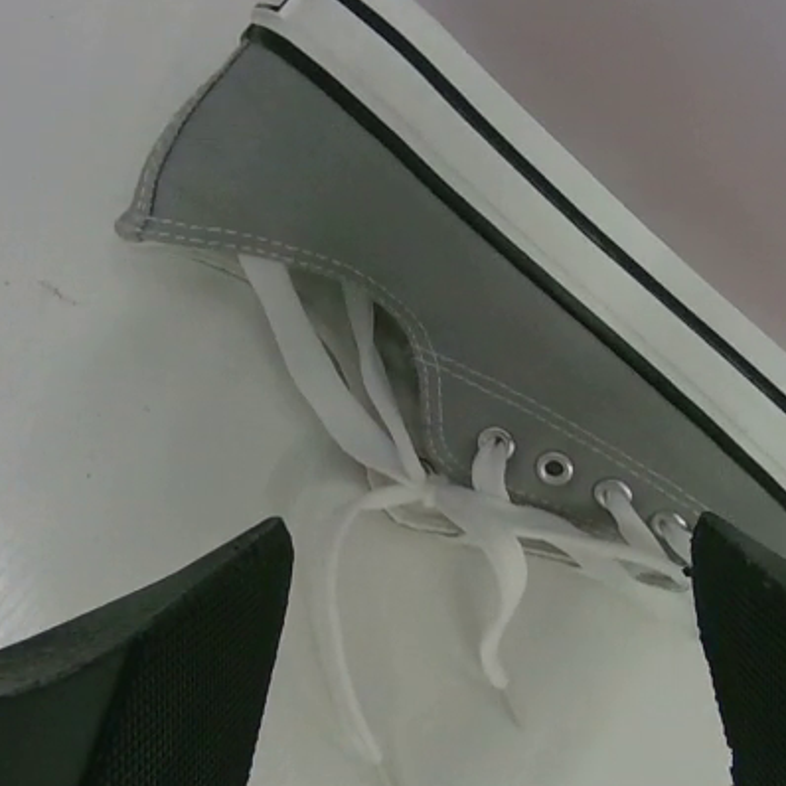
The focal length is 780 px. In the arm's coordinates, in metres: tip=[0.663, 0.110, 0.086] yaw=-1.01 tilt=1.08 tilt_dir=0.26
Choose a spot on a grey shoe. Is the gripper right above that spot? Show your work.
Grey shoe: pixel (348, 155)
Where the gripper would land: (367, 532)
Error right in the picture ≈ -0.025 m
Error up in the picture ≈ 0.077 m
Picture right, in the arm's axes = (cos(yaw), sin(yaw)) = (cos(-1.01), sin(-1.01)) = (0.532, -0.847)
Picture up, in the arm's axes = (-sin(yaw), cos(yaw)) = (0.847, 0.532)
Move = error right × picture right + error up × picture up = -0.025 × (0.532, -0.847) + 0.077 × (0.847, 0.532) = (0.052, 0.062) m
New position = tip + move = (0.663, 0.110) + (0.052, 0.062) = (0.715, 0.172) m
Distance to move = √(0.052² + 0.062²) = 0.081 m
Lined up (within 0.02 m)? 0.081 ≥ 0.02, so no
